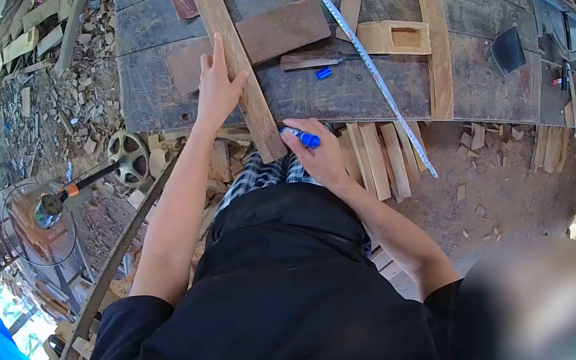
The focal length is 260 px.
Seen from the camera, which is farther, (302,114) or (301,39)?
(302,114)

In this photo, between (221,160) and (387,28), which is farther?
(221,160)

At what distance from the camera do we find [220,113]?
0.36 metres

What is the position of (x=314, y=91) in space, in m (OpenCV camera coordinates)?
(0.055, -0.178, 0.490)

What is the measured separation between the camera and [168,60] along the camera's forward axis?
0.44 metres

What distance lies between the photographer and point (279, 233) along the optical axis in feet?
1.08

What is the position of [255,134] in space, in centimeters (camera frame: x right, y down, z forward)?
(-6.0, -8.3, 45.9)

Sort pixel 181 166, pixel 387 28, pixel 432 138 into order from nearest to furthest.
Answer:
pixel 181 166 → pixel 387 28 → pixel 432 138

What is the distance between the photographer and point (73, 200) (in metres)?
1.55

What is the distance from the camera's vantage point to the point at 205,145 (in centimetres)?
34.4

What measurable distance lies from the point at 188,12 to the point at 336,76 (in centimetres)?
34.1

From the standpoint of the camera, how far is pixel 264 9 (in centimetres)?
42.5

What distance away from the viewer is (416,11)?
1.310 ft

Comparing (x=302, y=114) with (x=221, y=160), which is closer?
(x=302, y=114)

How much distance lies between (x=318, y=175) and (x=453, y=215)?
146.0cm

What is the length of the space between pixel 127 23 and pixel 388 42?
596 mm

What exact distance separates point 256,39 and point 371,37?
222mm

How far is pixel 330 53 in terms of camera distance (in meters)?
0.44

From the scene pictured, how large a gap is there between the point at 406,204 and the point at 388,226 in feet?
3.76

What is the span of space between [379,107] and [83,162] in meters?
2.04

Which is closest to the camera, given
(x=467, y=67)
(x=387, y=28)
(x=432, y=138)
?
(x=387, y=28)

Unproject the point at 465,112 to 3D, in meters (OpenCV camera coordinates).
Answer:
(0.420, -0.144, 0.477)

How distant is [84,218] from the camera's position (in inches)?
67.20
